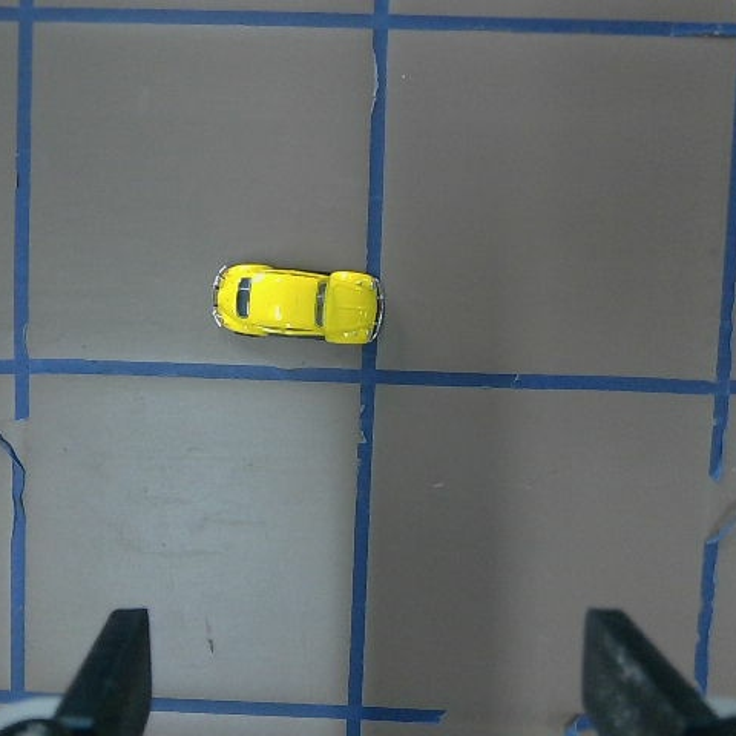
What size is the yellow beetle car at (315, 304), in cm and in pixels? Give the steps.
Actual size ≈ 11.1 cm
Opposite edges: (214, 297), (382, 310)
Size in the image = √((382 − 214)² + (310 − 297)²) = 169 px
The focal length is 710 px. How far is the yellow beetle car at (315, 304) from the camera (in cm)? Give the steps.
Depth = focal length × actual size / size in the image = 710 × 11.1 / 169 = 46.6 cm
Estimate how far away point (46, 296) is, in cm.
49.0
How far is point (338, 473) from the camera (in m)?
0.494
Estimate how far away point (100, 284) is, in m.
0.489
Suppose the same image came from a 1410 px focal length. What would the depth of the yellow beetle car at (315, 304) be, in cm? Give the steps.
Depth = focal length × actual size / size in the image = 1410 × 11.1 / 169 = 92.6 cm
